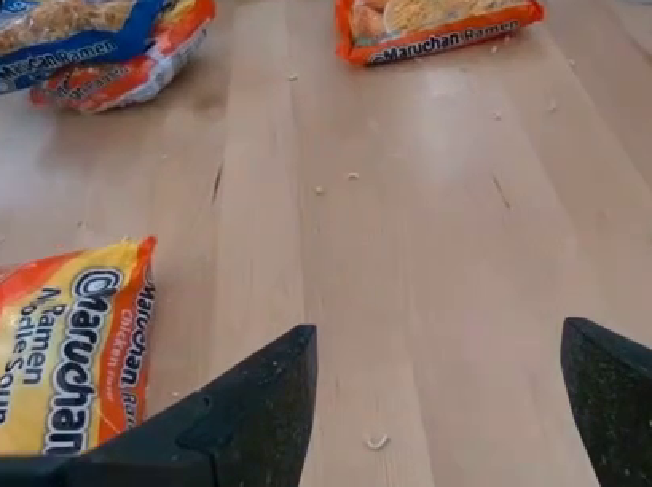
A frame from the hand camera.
If the orange Maruchan packet at (24, 377) and the blue packet at (66, 21) were towed in a line straight toward the camera, would the blue packet at (66, 21) be in front?
Answer: no
Once the picture is rotated 180 degrees, which would have the larger top-origin y pixel value, the blue packet at (66, 21) or the orange Maruchan packet at (24, 377)?
Answer: the blue packet
Which way should the orange Maruchan packet at (24, 377) slide to reach the nearer side edge of the photo, right or left?
Answer: left
To bring the orange Maruchan packet at (24, 377) and the gripper together by moving only the gripper, which way should it go in the camera view: right or left?
Answer: left
